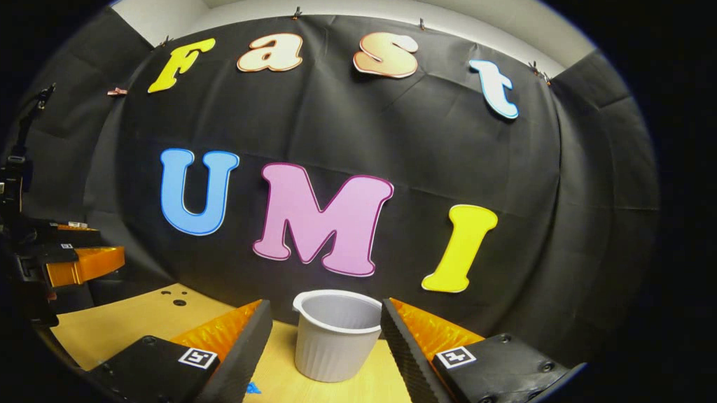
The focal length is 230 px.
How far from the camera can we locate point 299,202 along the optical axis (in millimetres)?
588

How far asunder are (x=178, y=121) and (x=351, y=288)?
2.871 ft

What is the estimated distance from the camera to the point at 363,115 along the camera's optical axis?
57.0cm

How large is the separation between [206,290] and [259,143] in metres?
0.655

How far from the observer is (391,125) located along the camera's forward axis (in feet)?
1.876

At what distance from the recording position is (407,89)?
0.562 meters

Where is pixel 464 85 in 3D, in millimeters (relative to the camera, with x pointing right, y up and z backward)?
(349, 408, -560)

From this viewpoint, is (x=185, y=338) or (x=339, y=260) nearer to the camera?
(x=185, y=338)

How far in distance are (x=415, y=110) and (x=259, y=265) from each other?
695 mm

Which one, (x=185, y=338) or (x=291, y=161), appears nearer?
(x=185, y=338)

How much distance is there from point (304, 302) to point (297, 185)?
35.3cm

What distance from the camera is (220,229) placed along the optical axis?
599 millimetres

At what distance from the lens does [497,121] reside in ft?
1.856

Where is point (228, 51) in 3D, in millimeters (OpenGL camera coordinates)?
(-433, 623, -524)

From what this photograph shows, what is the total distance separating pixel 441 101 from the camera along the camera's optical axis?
1.853 ft

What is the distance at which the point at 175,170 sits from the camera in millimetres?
551

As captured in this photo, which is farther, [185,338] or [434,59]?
[434,59]

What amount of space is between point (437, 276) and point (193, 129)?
36.86 inches

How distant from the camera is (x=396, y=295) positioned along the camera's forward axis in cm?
61.9

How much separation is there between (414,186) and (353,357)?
0.500 m

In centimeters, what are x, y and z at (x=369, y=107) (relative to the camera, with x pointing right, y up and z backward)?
(3.7, 29.3, -56.9)
